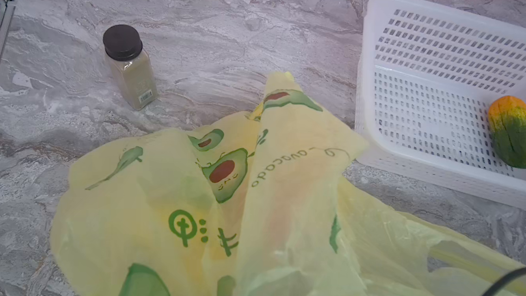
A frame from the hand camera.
**If the camera rolled a full turn around its lens axis, which side of the image would the small bottle at pixel <128, 56> be on, right or left?
(A) right
(B) left**
B

**If I poke the small bottle at pixel <128, 56> on its right side, will it slide toward the centre of the photo?
(A) no
(B) yes**
A

